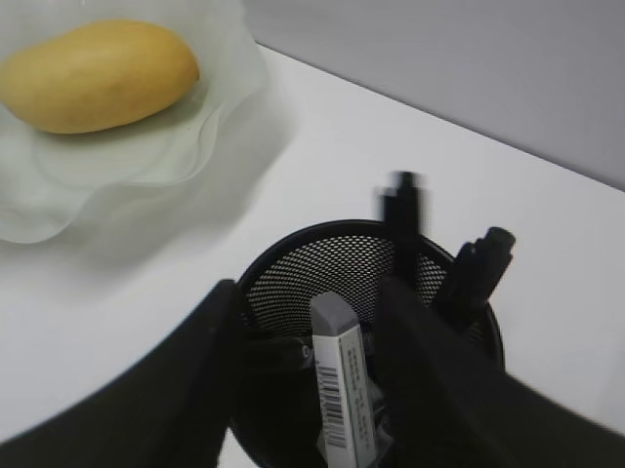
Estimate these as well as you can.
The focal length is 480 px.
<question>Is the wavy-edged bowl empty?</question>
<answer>No, there is a yellow oval object in it.</answer>
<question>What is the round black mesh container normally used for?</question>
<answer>Holding pens and small items</answer>
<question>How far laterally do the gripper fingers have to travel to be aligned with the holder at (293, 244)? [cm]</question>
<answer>0.5 cm left</answer>
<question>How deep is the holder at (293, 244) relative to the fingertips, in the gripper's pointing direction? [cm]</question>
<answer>~4.5 cm</answer>
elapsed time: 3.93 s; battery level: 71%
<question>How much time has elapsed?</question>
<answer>The elapsed time is 3.93 s.</answer>
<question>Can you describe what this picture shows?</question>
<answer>A dark two-fingered gripper reaches toward a black mesh cup holding a grey bar and some black objects on a white surface, with a yellow oval object in a pale, wavy-edged bowl nearby.</answer>
